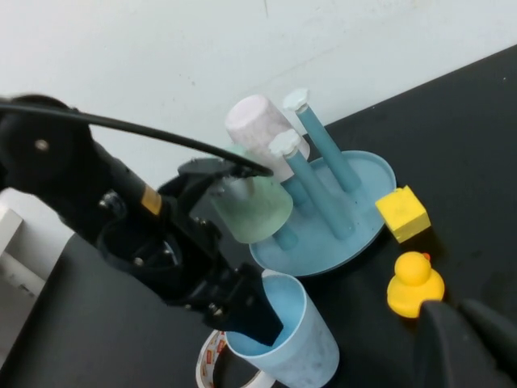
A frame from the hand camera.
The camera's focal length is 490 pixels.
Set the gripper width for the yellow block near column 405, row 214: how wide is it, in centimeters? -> 3.2 cm
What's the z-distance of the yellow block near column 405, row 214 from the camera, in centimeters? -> 39.9 cm
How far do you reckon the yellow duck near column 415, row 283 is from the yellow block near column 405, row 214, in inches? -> 2.6 in
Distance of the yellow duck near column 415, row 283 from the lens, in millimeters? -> 355 mm
